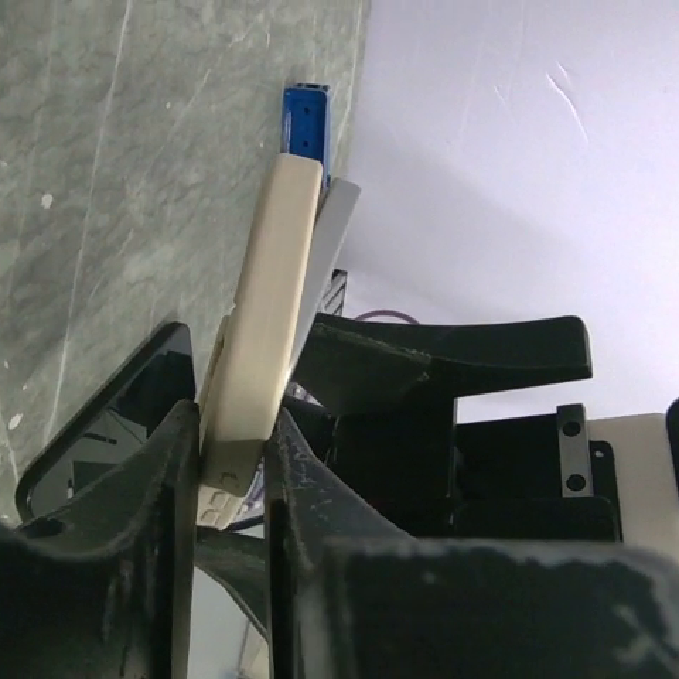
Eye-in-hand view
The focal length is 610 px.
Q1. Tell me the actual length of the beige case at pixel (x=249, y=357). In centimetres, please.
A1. 8.5 centimeters

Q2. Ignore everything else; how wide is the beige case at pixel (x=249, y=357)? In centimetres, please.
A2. 1.5 centimeters

